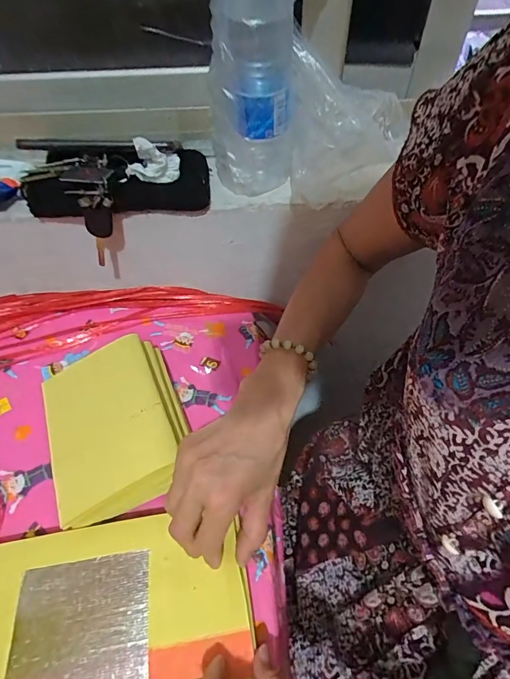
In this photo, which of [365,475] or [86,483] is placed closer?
[86,483]

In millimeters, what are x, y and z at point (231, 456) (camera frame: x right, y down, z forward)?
(-17, 87, 288)

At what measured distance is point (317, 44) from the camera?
42.0 cm

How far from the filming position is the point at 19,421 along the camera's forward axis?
17.15 inches

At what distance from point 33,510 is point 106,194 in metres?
0.323

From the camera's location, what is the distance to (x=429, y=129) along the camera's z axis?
27.1 centimetres

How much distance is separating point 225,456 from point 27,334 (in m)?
0.363

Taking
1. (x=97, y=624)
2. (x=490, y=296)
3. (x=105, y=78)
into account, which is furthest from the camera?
(x=105, y=78)

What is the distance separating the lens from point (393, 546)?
1.185 ft

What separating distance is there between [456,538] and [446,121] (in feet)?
0.876

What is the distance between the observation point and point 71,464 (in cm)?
35.6

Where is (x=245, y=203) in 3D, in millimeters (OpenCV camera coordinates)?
(-11, -158, 452)

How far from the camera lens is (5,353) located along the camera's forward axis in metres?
0.490

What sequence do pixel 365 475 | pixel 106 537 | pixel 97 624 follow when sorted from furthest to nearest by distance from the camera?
1. pixel 365 475
2. pixel 106 537
3. pixel 97 624

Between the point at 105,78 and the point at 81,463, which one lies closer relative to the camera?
the point at 81,463

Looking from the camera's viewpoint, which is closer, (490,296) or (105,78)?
(490,296)

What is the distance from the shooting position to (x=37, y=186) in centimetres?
41.4

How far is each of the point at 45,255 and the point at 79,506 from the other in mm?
321

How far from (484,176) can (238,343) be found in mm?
331

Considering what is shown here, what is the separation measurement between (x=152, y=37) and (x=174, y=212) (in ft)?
0.715

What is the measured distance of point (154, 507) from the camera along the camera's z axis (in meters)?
0.374

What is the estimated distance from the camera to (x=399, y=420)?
308 mm

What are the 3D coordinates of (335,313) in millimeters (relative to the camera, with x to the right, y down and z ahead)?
(81, -26, 389)
